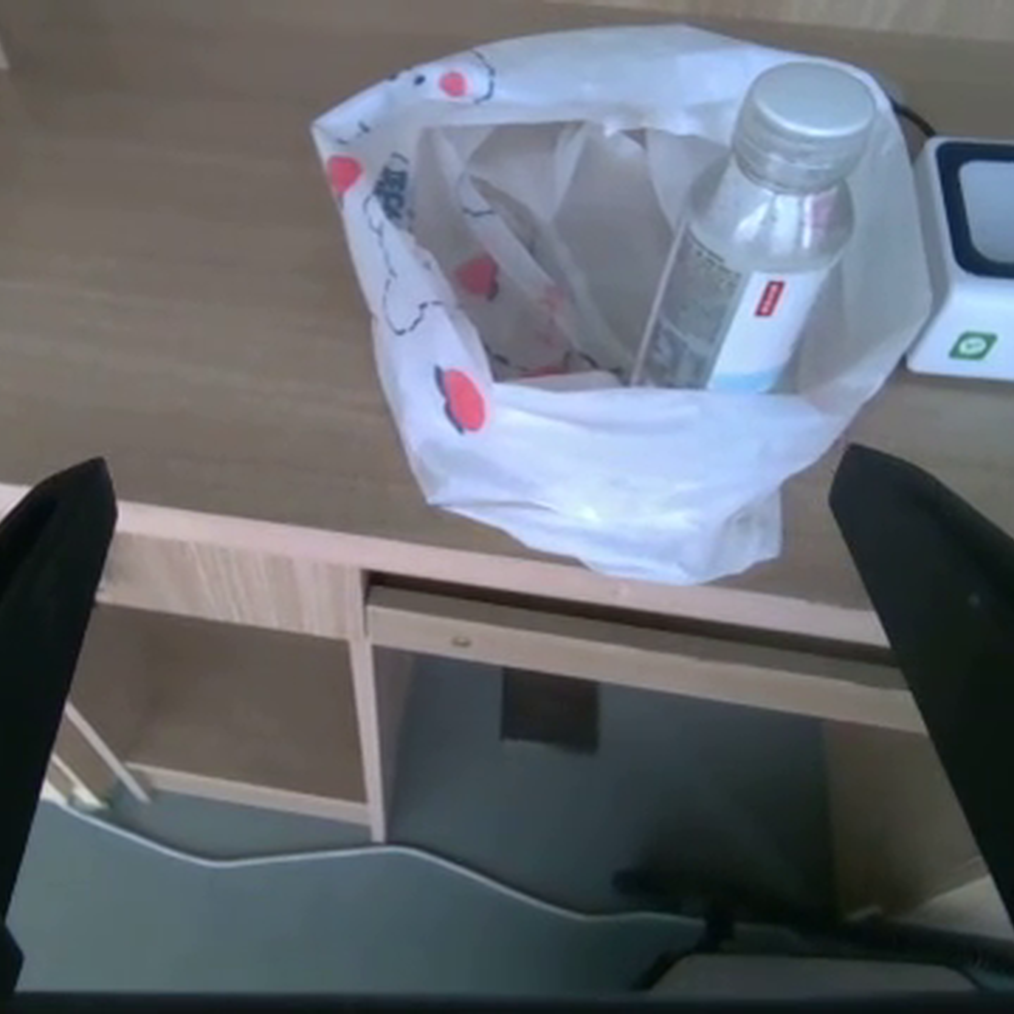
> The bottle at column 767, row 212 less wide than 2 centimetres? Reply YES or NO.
NO
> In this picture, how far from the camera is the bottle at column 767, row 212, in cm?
30.2 centimetres
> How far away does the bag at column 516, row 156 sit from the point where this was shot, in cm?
54.5 centimetres
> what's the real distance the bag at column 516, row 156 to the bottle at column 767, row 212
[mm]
274 millimetres
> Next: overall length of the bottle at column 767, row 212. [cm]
11.3 centimetres
